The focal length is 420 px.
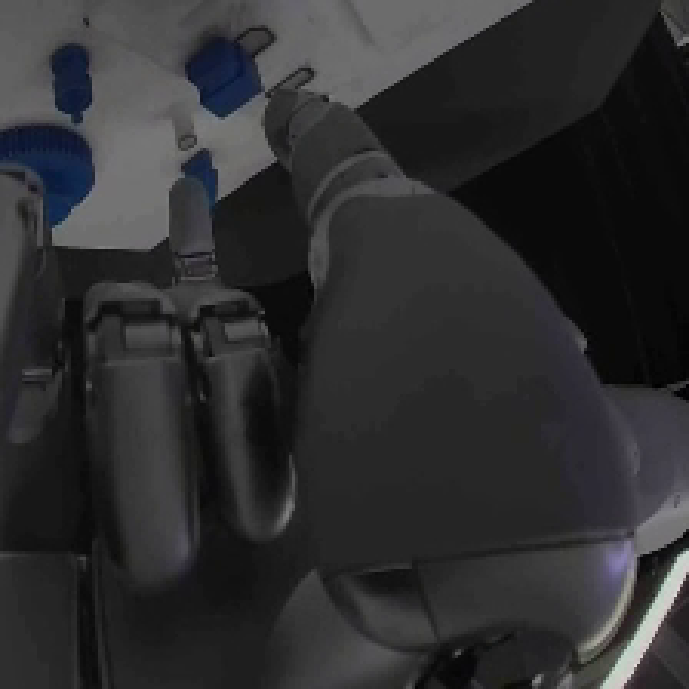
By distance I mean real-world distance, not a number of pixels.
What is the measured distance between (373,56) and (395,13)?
0.037 metres

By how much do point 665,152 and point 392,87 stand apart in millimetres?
1358

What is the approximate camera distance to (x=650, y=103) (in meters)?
1.070

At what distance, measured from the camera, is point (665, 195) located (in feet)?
3.511

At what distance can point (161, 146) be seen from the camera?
18.8 centimetres

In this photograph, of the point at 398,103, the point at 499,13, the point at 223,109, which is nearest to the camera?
the point at 223,109

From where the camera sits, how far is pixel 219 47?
0.126m

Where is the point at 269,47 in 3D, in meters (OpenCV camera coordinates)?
(-0.029, -0.094, 0.143)

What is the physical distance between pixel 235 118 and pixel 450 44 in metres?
0.131

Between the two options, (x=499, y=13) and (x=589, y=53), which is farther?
(x=589, y=53)

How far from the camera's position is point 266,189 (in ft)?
0.997

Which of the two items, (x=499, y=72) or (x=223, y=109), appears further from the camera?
(x=499, y=72)

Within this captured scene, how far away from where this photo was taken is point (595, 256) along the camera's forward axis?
1.168m

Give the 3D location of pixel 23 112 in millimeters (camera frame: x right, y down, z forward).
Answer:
(-125, -67, 117)

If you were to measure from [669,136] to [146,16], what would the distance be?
1542mm

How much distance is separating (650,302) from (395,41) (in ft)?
4.318

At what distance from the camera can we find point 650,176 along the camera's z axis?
3.574ft

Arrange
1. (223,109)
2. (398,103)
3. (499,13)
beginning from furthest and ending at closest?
(398,103), (499,13), (223,109)

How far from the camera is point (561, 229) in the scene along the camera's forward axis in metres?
1.196

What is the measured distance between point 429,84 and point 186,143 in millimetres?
172

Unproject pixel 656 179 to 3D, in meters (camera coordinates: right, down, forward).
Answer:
(1.021, -0.370, 1.081)

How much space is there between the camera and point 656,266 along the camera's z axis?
1.092 m
